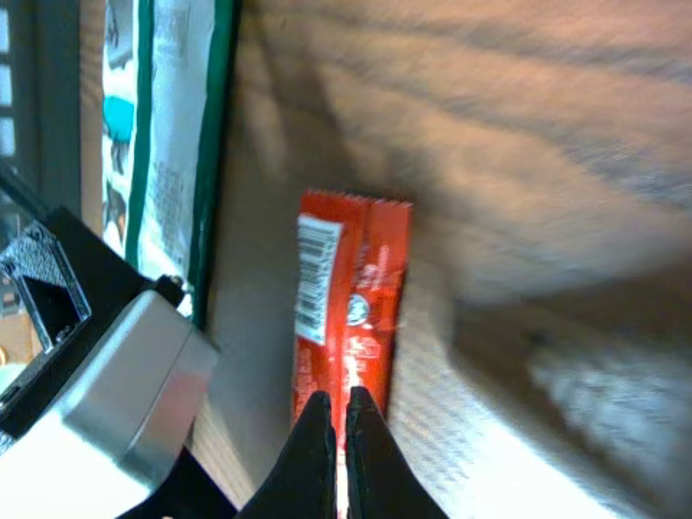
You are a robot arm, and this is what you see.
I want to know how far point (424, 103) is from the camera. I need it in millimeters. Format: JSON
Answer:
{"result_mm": 106}
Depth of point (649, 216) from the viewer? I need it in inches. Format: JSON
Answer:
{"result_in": 2.9}
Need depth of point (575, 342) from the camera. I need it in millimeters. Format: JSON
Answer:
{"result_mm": 85}
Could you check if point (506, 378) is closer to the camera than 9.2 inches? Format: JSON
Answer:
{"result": true}
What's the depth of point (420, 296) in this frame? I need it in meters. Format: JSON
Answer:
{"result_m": 0.112}
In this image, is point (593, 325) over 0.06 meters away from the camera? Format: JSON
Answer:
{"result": true}
